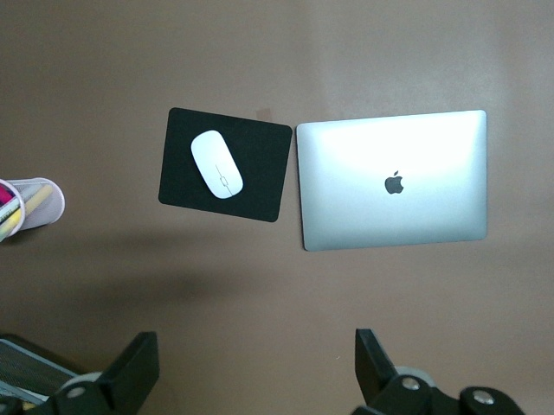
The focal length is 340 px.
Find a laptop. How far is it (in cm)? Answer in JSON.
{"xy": [389, 181], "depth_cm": 54.8}
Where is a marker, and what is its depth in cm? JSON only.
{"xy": [45, 192], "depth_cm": 53.8}
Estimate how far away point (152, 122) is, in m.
0.554
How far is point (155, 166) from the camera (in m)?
0.563
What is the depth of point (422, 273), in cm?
57.0
